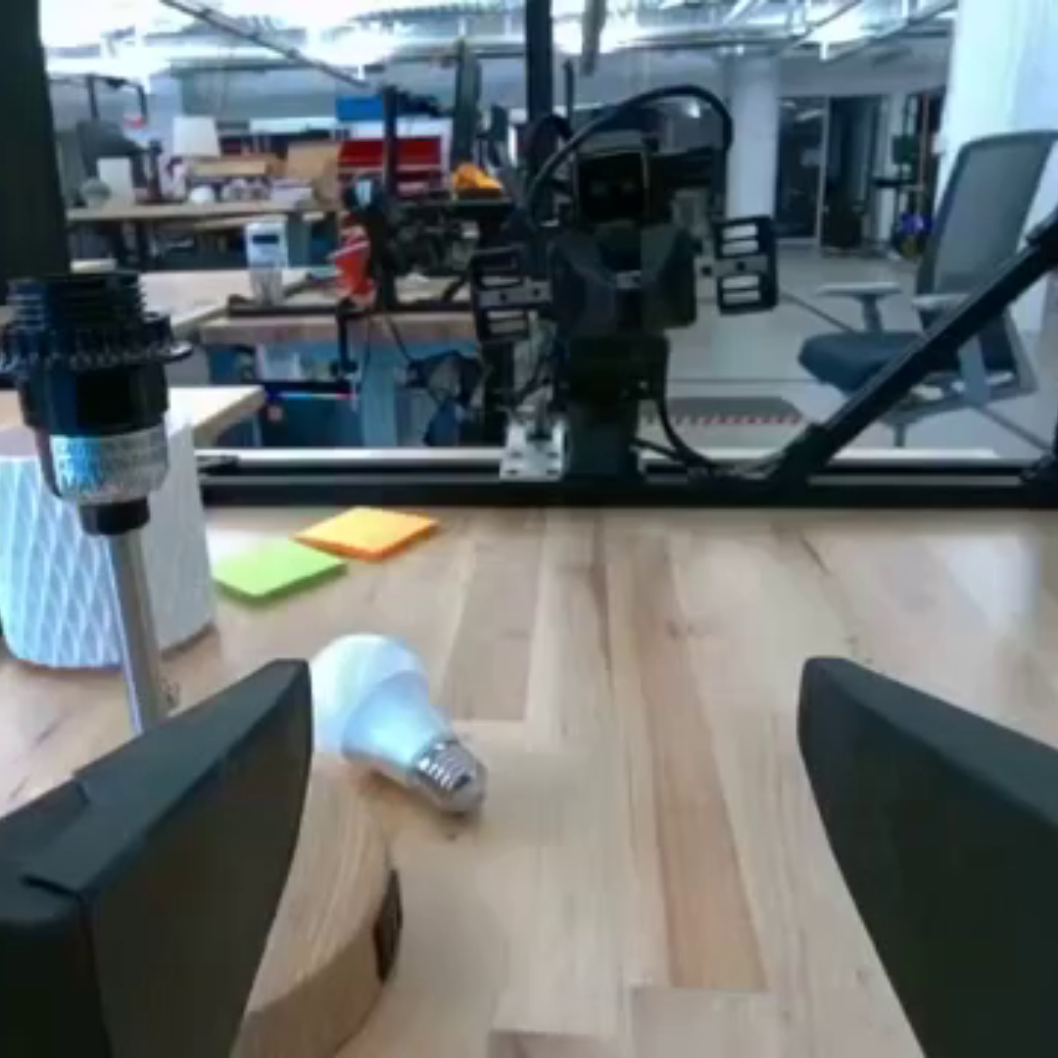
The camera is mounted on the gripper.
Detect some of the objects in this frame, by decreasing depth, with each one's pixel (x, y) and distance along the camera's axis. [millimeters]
white textured lampshade: [189, 136], 5109 mm
black computer monitor: [98, 139], 5025 mm
orange sticky note pad: [368, 533], 705 mm
green sticky note pad: [260, 574], 640 mm
white light bulb: [371, 697], 406 mm
round wooden lamp base: [330, 950], 279 mm

